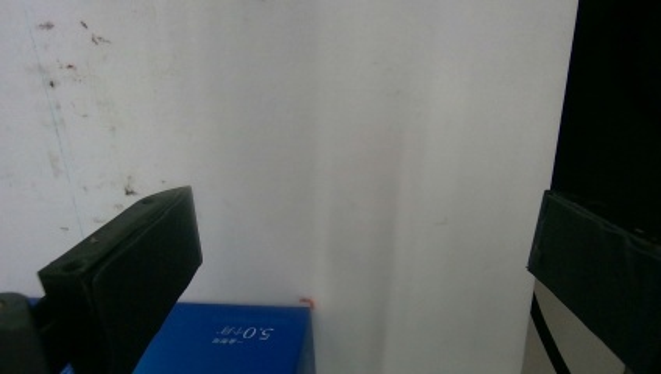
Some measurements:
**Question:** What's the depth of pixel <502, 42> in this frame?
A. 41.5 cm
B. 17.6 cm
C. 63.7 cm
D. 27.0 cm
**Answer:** B

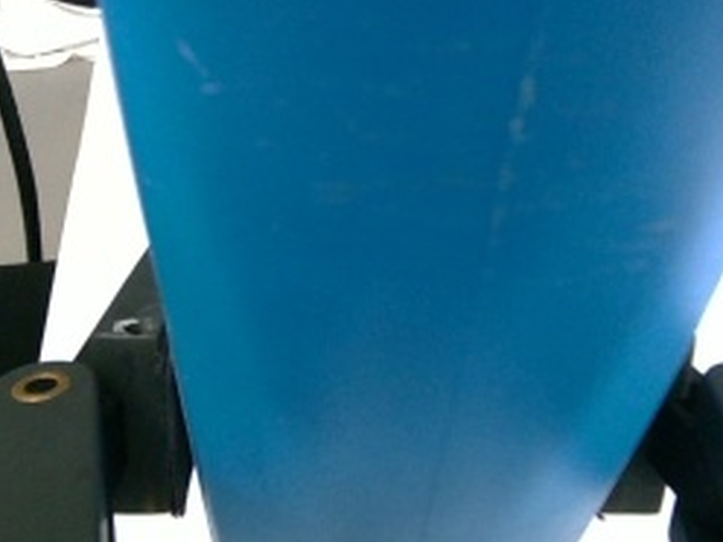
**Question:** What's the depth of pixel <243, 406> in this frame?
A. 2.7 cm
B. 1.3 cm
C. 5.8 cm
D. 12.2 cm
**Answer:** C

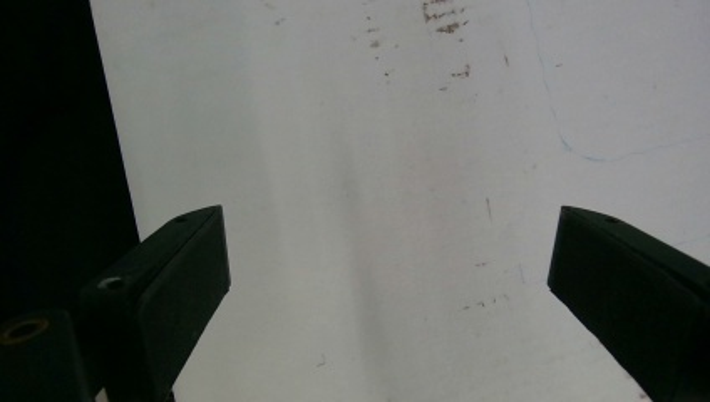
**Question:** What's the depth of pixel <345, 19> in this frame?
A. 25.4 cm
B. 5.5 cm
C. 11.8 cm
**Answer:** A

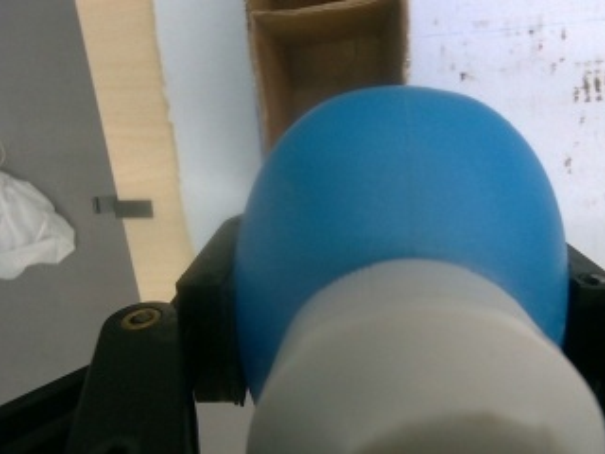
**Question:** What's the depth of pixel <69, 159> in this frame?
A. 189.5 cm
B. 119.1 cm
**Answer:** B

